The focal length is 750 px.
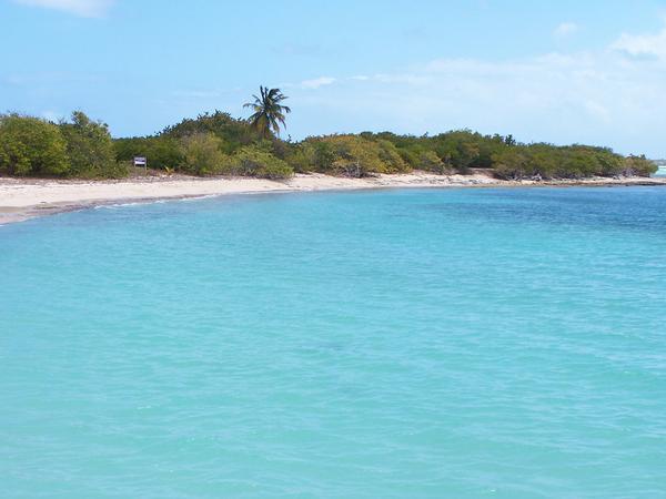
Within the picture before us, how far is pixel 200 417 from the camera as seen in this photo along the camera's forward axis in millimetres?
7969

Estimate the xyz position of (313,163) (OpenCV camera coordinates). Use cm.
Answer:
(-187, -830, 7206)

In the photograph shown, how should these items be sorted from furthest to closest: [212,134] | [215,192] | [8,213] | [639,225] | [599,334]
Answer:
[212,134] > [215,192] > [639,225] > [8,213] > [599,334]

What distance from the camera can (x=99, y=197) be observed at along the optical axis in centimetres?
4025

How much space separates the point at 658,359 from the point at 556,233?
2151 cm

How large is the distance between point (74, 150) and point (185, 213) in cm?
1488

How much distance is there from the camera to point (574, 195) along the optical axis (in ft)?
223

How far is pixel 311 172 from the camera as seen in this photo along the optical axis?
7012 centimetres

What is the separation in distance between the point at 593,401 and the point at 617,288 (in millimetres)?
8796

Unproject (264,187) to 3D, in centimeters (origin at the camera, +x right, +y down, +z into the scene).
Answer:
(-520, -470, 5691)

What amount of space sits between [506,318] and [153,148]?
45.9 metres

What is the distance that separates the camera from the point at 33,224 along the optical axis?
27.6 meters

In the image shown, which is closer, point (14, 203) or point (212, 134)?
point (14, 203)

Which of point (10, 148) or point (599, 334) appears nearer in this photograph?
point (599, 334)

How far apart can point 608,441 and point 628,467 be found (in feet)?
2.03

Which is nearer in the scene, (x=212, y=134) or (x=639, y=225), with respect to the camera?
(x=639, y=225)

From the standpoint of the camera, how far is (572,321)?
1312 cm

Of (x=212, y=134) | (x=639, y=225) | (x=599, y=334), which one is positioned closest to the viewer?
(x=599, y=334)

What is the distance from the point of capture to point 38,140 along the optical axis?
142 ft

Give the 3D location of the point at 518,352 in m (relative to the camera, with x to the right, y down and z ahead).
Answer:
(2.71, 1.49, 10.87)

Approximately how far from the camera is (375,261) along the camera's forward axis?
2095 centimetres

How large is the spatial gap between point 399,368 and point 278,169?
52.3 metres

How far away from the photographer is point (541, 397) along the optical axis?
8.80m
